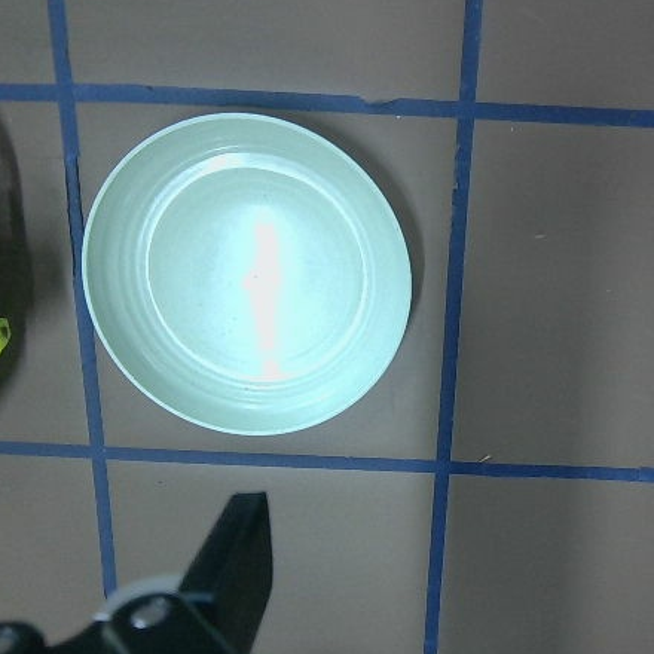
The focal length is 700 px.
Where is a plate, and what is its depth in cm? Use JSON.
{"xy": [245, 262], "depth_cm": 43.8}
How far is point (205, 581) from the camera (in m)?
0.110
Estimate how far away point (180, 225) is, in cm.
42.9
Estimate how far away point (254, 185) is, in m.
0.422
